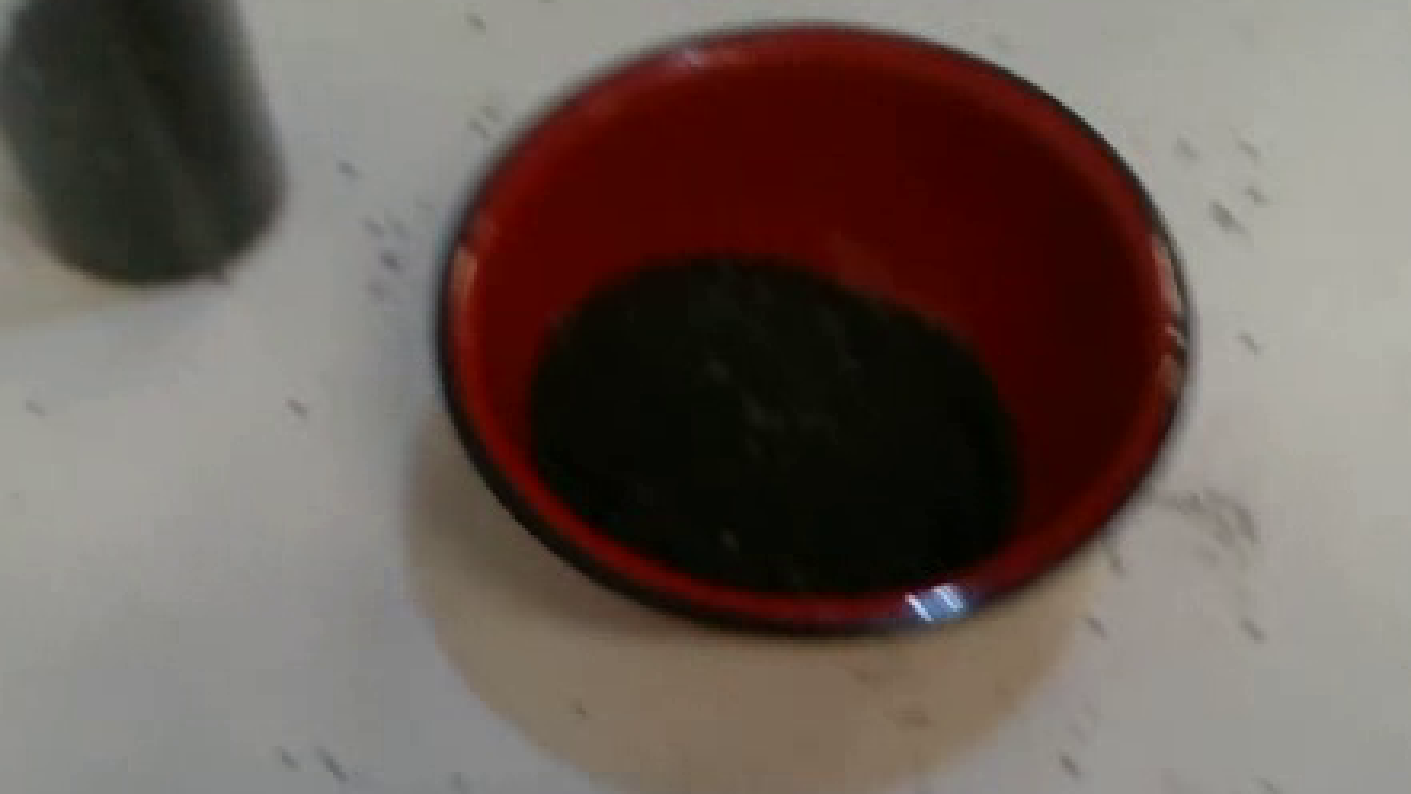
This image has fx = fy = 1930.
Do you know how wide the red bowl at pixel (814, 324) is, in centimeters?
15.0cm
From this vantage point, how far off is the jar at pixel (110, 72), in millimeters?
418mm
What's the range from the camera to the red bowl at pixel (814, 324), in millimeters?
442mm
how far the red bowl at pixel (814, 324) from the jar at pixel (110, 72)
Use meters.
0.162m
